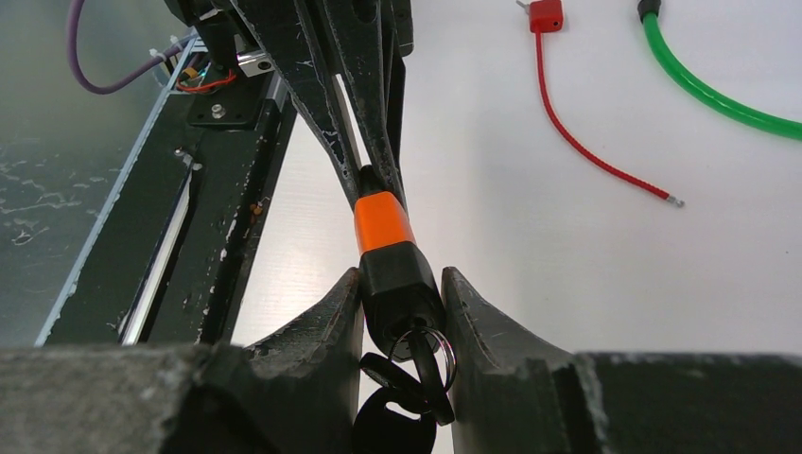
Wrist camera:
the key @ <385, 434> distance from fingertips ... 2.2 inches
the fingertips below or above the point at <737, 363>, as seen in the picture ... above
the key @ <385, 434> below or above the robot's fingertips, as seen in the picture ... below
